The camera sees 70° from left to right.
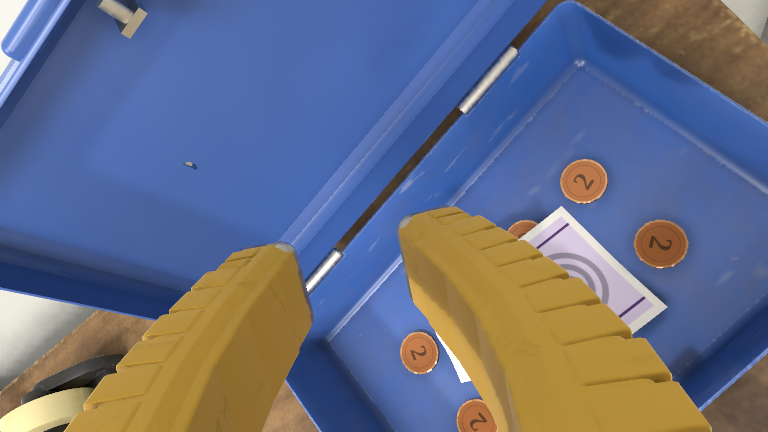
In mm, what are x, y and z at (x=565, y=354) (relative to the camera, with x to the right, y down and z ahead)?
(29, 22, 87)

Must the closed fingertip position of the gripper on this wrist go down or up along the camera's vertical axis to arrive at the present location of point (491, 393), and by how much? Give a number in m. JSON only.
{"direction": "down", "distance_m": 0.018}

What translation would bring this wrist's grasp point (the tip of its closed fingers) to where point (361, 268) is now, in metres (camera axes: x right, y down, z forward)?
(-0.004, 0.014, 0.159)

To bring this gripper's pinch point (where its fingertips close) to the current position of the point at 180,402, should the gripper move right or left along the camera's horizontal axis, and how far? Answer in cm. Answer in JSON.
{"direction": "left", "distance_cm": 2.8}

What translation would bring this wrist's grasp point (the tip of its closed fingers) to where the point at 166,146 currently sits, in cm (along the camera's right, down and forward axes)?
(-8.8, -4.9, 8.0)

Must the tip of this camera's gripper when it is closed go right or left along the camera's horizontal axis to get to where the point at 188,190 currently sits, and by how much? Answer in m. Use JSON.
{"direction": "left", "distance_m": 0.085}

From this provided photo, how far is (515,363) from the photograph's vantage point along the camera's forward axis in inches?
3.58

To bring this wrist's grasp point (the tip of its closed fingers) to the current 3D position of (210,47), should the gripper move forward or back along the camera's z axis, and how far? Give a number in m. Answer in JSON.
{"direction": "forward", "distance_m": 0.062}

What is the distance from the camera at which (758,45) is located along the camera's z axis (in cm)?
27.6

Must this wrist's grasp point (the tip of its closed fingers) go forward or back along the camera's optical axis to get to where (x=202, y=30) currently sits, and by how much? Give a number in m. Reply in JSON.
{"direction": "forward", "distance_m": 0.057}

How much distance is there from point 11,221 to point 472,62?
0.225 m

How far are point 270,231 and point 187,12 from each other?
0.421 ft

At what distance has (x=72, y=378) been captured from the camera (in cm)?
41.0

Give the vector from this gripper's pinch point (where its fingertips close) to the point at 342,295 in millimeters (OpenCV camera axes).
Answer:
(-16, 31, 167)

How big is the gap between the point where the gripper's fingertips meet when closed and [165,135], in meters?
0.128

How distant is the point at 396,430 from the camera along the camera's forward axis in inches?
12.83

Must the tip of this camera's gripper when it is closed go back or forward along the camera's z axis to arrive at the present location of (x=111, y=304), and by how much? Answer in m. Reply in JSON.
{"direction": "forward", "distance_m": 0.090}

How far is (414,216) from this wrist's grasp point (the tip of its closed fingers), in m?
0.026

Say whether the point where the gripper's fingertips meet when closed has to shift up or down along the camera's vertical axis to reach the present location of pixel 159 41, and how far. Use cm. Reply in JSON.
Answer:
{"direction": "up", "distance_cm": 8.7}

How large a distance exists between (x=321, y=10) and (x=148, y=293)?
0.540 ft
